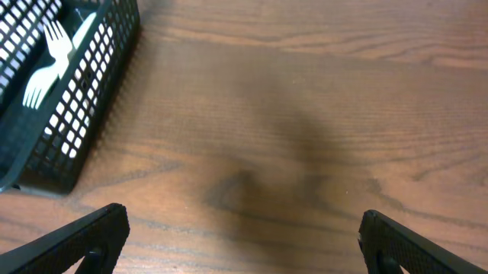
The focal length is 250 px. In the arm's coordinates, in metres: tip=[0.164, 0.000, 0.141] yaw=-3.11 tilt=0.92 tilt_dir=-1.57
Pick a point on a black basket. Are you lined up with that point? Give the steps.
Black basket: pixel (48, 133)
Going straight down, the gripper lands at: (234, 251)
Gap right in the image: about -0.156 m
Gap up in the image: about 0.082 m
Image right, in the arm's axes = (cos(yaw), sin(yaw)) = (cos(-3.11), sin(-3.11)) = (-1.000, -0.032)
Image up, in the arm's axes = (-sin(yaw), cos(yaw)) = (0.032, -1.000)
Move = gap right * image right + gap up * image up = -0.156 * (-1.000, -0.032) + 0.082 * (0.032, -1.000) = (0.159, -0.077) m
Goal = tip + move = (0.164, 0.000) + (0.159, -0.077) = (0.323, -0.077) m
Distance to move = sqrt(0.159^2 + (-0.077)^2) = 0.177 m
Lined up (within 0.02 m)? 0.177 >= 0.02, so no
